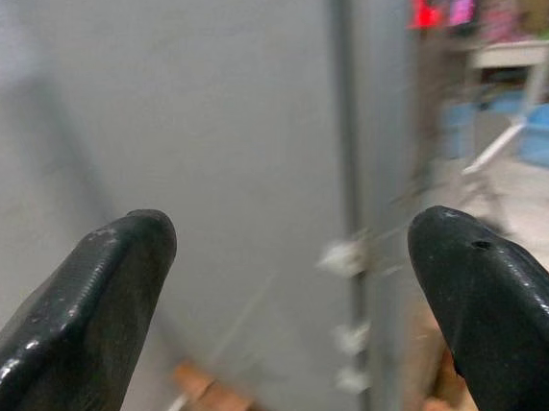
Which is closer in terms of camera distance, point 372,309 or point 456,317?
point 456,317

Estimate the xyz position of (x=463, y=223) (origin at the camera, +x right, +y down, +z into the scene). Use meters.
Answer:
(0.042, 0.004, 0.088)

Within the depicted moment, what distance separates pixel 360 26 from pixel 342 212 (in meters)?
0.14

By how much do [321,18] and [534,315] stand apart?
0.22 m

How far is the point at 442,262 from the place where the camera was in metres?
0.09

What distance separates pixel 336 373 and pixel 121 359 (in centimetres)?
45.0

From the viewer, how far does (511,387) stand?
0.218 ft

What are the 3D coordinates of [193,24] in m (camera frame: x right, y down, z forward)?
(-0.060, -0.135, 0.291)

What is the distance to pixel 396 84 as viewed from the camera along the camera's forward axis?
0.27 metres

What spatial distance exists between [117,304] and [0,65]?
0.59 metres

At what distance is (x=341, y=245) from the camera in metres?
0.35

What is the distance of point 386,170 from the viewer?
0.30 metres

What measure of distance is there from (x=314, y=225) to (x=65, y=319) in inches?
11.58

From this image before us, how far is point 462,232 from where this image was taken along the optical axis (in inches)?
3.29

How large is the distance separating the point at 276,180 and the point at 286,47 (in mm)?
113

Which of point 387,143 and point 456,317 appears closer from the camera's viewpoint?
point 456,317

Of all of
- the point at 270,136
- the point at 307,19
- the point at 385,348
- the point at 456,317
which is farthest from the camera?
the point at 385,348

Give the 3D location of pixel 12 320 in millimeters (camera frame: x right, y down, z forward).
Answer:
(-40, 18, 60)

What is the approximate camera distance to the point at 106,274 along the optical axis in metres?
0.07

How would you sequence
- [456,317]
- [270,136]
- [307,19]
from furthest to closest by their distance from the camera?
[270,136]
[307,19]
[456,317]

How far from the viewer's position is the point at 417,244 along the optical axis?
10.1 centimetres

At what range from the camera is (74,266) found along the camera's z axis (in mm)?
67

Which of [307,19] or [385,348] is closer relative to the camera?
[307,19]
